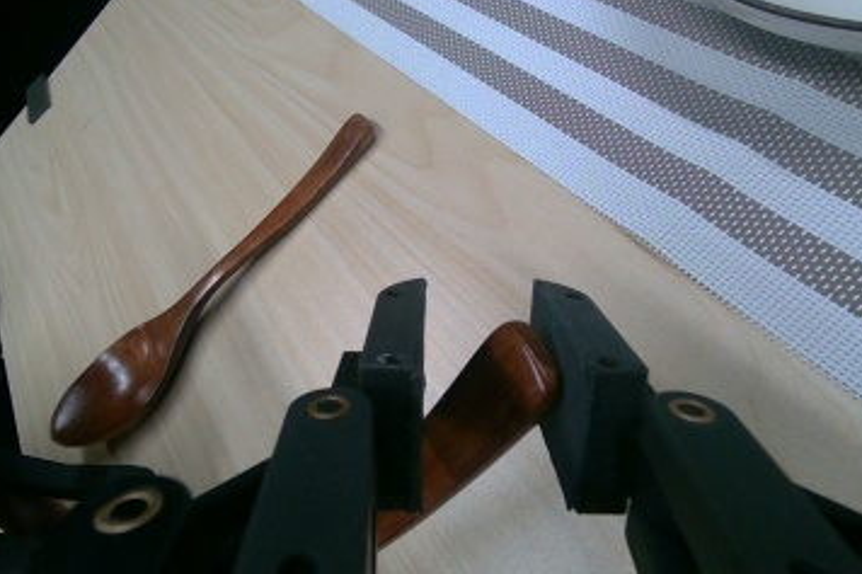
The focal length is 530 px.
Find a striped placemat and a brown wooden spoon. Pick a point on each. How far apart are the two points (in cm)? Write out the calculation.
Striped placemat: pixel (744, 141), depth ≈ 14.5 cm
Brown wooden spoon: pixel (110, 398), depth ≈ 21.6 cm
Difference in the image plane ≈ 23.5 cm
Depth difference = 21.6 − 14.5 = 7.1 cm
Total distance = √(difference in the image plane² + depth difference²) = √(23.5² + 7.1²) = 24.5 cm
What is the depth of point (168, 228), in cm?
26.0
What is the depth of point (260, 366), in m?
0.20
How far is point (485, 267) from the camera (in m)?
0.17
